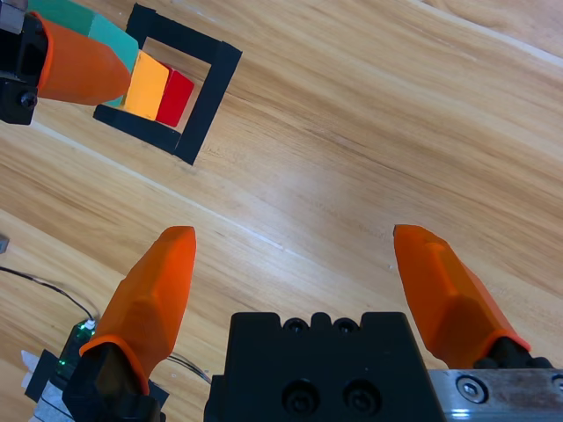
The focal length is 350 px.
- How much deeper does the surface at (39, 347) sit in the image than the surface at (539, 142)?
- Roughly 79 mm farther from the camera.
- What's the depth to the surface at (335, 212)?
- Around 284 mm.
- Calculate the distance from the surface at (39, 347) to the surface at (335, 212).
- approx 317 mm
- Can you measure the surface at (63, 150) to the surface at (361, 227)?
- Estimated: 273 mm.
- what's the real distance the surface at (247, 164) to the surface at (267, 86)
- Estimated: 65 mm.
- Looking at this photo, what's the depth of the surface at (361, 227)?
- Maybe 282 mm.
